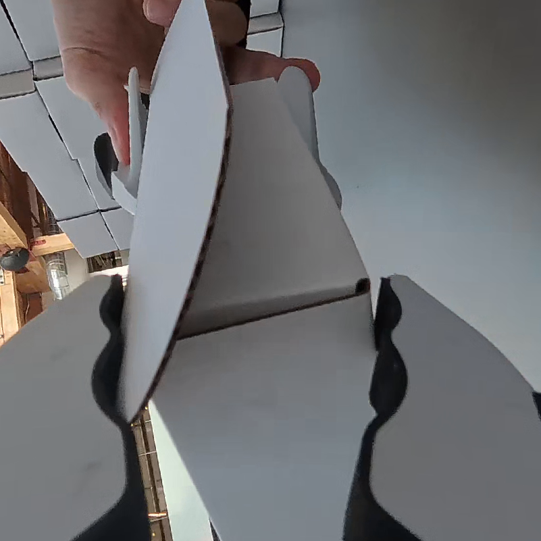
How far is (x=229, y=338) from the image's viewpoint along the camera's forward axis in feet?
0.38

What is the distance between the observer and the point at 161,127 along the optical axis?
0.460ft

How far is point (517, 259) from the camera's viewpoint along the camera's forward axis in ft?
0.72

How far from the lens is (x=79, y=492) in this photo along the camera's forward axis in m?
0.07

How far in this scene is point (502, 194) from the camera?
8.77 inches

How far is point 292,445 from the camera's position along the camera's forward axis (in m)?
0.14

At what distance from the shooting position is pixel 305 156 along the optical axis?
152 millimetres
